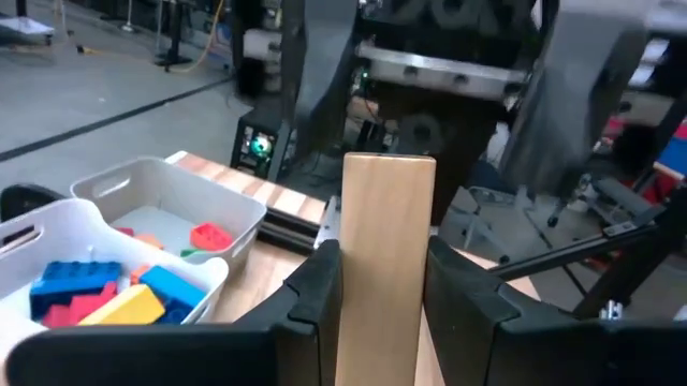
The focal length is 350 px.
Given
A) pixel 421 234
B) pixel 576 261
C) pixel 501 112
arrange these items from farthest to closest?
pixel 576 261, pixel 501 112, pixel 421 234

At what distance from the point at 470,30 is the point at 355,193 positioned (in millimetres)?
89

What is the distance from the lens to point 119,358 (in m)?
0.04

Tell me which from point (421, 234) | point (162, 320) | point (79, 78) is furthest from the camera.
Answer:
point (79, 78)

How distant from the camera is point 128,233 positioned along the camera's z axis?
45.5cm

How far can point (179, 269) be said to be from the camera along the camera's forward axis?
0.37 meters

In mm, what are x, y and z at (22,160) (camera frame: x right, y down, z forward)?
(-1719, -190, 1820)

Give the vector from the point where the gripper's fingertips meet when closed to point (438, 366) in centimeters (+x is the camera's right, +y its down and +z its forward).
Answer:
(10.6, 19.6, 32.7)

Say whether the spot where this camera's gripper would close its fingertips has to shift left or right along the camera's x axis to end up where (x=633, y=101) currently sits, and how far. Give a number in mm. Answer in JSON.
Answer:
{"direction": "right", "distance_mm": 99}

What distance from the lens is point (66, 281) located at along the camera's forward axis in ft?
1.09

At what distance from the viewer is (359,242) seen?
0.10m

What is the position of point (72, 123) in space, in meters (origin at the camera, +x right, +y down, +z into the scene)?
(-1.833, -0.484, 2.296)

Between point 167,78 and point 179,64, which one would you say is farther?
point 179,64

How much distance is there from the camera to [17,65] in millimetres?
2811

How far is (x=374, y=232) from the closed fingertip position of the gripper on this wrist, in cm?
1.6

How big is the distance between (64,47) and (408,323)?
482.0cm

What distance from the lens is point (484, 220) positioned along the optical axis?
9.565 feet

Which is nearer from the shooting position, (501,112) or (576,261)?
(501,112)

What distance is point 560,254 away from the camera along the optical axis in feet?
1.60

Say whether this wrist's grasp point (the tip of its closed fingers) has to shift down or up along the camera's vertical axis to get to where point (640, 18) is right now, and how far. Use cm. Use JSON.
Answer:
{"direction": "up", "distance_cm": 7.3}

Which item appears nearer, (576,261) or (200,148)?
(576,261)

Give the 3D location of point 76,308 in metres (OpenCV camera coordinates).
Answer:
(-0.230, 0.096, 0.293)

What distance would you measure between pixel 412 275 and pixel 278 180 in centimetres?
195.7

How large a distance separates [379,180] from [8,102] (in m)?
3.19

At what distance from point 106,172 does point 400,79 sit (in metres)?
0.43

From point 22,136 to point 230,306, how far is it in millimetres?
2405

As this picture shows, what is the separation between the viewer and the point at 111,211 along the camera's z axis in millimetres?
455
